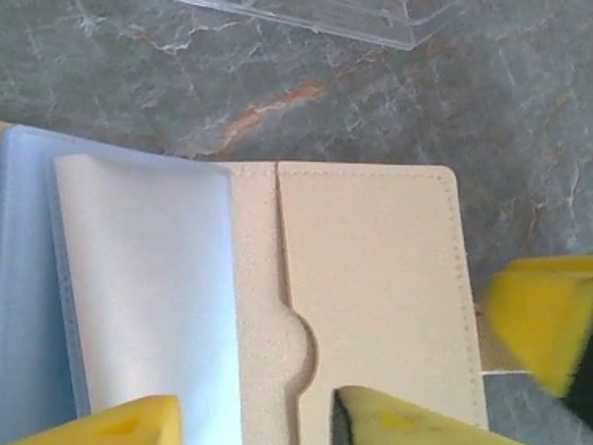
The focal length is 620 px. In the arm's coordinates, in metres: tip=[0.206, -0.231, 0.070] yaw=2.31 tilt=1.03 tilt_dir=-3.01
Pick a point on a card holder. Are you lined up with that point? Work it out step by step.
Card holder: at (373, 286)
Where the gripper would land, going straight down: (74, 418)
Offset right in the picture ≈ 0.074 m
Offset up in the picture ≈ 0.034 m
Picture right, in the arm's axes = (cos(yaw), sin(yaw)) = (cos(2.31), sin(2.31)) = (-0.674, 0.739)
Picture up, in the arm's axes = (-sin(yaw), cos(yaw)) = (-0.739, -0.674)
Move = offset right × picture right + offset up × picture up = 0.074 × (-0.674, 0.739) + 0.034 × (-0.739, -0.674) = (-0.075, 0.032) m
Goal = tip + move = (0.206, -0.231) + (-0.075, 0.032) = (0.131, -0.199) m
Distance to move = √((-0.075)² + 0.032²) = 0.082 m
Lined up (within 0.02 m)? 0.082 ≥ 0.02, so no
